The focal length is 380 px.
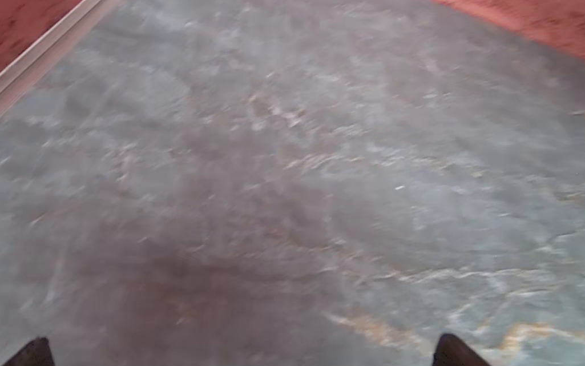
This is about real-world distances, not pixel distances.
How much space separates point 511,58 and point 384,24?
114mm

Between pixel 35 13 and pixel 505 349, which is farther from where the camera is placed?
pixel 35 13

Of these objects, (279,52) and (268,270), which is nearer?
(268,270)

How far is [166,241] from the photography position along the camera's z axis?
0.649ft

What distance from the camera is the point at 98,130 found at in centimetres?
21.6

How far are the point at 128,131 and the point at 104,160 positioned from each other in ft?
0.075

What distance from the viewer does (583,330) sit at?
0.241 meters

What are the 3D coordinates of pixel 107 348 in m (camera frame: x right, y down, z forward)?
(-0.082, 0.068, 0.169)

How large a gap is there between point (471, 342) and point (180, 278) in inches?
5.94

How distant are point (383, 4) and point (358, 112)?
0.134 meters

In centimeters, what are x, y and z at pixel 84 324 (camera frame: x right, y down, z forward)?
(-9.4, 5.9, 17.0)

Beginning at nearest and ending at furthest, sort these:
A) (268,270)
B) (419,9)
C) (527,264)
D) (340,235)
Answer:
(268,270) → (340,235) → (527,264) → (419,9)

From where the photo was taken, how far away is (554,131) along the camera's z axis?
12.61 inches

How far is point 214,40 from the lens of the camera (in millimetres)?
279

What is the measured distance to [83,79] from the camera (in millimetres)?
229

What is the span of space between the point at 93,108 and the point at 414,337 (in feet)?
0.705

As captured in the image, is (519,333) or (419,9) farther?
(419,9)

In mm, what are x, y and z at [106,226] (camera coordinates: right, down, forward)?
(-97, 21, 192)

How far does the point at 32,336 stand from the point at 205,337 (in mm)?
75

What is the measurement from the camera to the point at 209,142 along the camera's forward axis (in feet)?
0.766

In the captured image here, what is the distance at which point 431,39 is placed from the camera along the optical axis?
344 mm

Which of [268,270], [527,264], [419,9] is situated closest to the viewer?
[268,270]

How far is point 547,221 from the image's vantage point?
0.273m
